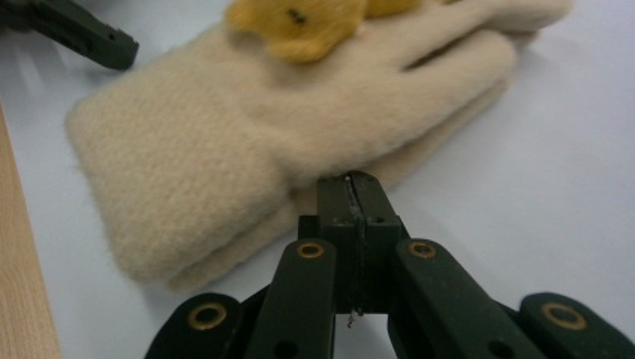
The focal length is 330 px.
Query: Is distance camera to the surface at (134,15) smaller than 3 inches? True or false?
Result: false
Query: What's the depth to the surface at (432,97)? No need to be exact.
Result: 4 inches
Query: What's the length of the vector from the cream gloves at (247,142) to the surface at (459,135)? No need to be exact.
Result: 3 inches
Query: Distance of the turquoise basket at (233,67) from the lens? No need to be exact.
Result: not in frame
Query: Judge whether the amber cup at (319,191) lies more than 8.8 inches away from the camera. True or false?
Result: no amber cup in this image
